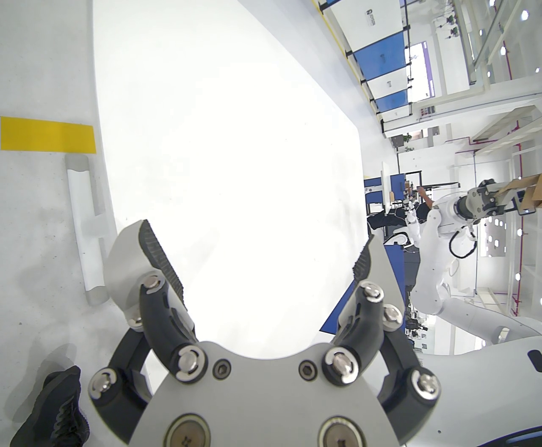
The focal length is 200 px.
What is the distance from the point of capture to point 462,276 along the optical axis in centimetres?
575.3

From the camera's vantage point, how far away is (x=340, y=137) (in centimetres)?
65.8

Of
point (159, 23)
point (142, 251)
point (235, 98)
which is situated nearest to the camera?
point (142, 251)

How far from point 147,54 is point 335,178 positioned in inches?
20.60

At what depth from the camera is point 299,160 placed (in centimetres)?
40.6

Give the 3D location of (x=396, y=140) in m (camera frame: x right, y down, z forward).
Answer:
(4.404, -2.927, 6.539)

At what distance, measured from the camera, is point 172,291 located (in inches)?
3.31

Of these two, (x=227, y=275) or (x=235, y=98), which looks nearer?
(x=227, y=275)

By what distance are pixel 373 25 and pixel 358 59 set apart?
859mm

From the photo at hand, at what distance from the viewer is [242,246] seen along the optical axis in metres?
0.261

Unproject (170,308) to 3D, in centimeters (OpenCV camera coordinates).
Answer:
(-3.6, 3.1, 7.7)

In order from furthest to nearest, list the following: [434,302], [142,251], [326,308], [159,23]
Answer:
[434,302]
[326,308]
[159,23]
[142,251]

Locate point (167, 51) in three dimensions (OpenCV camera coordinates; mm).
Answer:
(-94, -173, 187)

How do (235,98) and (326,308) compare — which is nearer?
(235,98)

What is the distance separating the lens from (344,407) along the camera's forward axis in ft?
0.169

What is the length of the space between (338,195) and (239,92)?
44.1 cm

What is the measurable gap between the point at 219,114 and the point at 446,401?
66.6 cm

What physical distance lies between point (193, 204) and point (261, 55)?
290 millimetres

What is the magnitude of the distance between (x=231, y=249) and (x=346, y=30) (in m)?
4.815

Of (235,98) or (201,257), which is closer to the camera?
(201,257)

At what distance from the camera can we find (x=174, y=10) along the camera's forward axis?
19.2 centimetres

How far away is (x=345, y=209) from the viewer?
0.667m

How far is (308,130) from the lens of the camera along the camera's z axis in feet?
1.494
